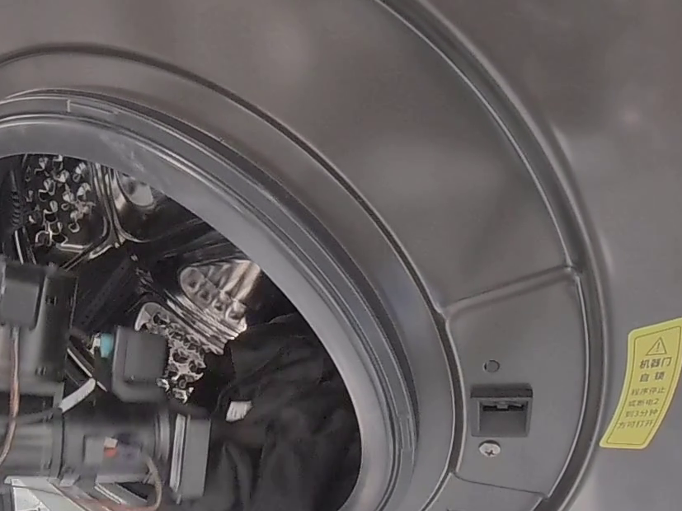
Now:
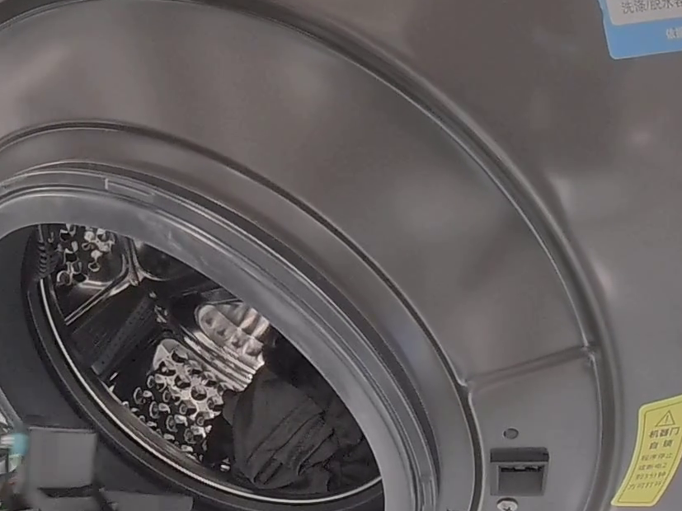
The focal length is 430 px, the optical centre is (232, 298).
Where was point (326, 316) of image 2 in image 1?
[298, 239]
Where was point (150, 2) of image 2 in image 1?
out of view
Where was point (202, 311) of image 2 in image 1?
[184, 273]
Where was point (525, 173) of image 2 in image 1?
[499, 73]
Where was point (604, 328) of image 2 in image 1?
[589, 245]
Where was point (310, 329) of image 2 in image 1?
[281, 252]
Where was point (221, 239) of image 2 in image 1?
[188, 158]
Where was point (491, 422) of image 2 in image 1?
[470, 354]
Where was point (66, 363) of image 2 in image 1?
hidden
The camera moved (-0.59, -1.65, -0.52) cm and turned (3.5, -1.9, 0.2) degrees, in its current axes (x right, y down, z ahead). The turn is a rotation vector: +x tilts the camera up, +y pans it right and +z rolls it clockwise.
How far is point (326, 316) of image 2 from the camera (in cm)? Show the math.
Match in image 1: (298, 239)
Lens distortion: small
Without the rotation = (298, 239) rotated by (-3.5, 1.9, -0.2) degrees = (312, 265)
Disparity in y = 265 − 316 = -51 px
Pixels from centre = 265 − 298 = -33 px
Depth = (focal length × move down − pixels from centre × move ahead) / disparity = (430 × (-1.65) − (-33) × (-0.52)) / (-51) = (-709.5 − 17.16) / (-51) = -726.66 / (-51) = 14.2 cm
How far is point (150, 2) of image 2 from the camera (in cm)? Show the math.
Match in image 1: out of view, so can't triangulate
Estimated depth ≈ 10.3 cm
